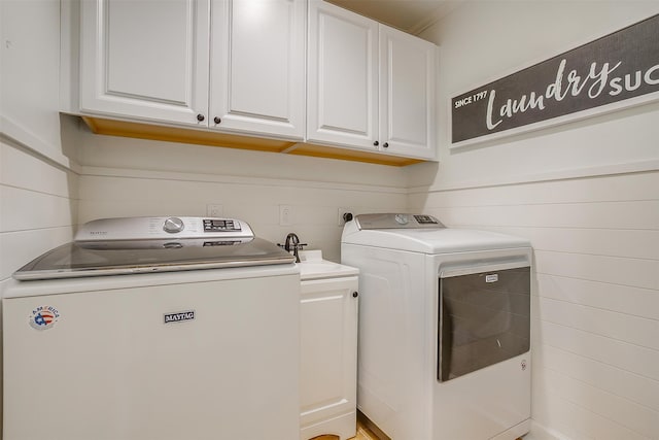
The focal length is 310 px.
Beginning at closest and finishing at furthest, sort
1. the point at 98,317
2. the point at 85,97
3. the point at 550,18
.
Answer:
the point at 98,317 < the point at 85,97 < the point at 550,18

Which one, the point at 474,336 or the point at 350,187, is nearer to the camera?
the point at 474,336

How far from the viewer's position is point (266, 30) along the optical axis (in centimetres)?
151

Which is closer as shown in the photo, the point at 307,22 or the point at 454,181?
the point at 307,22

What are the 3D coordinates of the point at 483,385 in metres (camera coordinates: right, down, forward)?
(0.72, 0.78, 1.44)

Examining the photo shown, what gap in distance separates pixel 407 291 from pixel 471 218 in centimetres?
83

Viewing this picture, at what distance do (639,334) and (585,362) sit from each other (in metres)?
0.26

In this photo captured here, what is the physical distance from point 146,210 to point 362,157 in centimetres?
134

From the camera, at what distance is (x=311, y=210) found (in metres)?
2.04

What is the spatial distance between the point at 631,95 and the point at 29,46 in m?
2.21

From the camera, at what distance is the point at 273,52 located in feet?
5.03

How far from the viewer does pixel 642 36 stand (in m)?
1.25

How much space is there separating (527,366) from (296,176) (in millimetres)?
1666

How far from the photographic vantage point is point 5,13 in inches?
31.8

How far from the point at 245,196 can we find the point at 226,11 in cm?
92

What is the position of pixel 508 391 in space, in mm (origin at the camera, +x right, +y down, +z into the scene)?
(883, 845, 1519)

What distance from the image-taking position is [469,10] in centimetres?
197

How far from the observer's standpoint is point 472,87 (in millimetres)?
1920

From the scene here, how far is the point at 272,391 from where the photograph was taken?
1.12 metres

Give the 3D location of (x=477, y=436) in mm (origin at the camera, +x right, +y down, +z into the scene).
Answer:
(690, 1010, 1435)

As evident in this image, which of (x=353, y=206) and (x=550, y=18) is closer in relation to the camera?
(x=550, y=18)

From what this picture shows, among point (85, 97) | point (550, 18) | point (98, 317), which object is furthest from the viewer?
point (550, 18)

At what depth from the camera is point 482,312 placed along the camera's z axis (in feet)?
4.71
